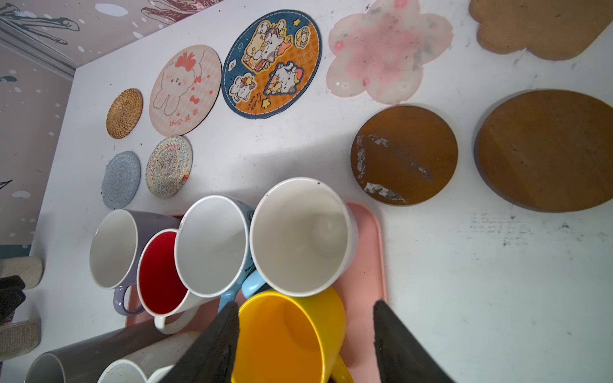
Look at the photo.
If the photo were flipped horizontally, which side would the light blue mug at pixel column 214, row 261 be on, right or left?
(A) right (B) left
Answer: A
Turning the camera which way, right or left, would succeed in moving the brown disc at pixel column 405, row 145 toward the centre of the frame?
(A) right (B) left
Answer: A
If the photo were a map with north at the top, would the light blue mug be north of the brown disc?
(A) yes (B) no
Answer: B
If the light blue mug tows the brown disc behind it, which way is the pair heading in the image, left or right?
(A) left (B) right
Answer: A
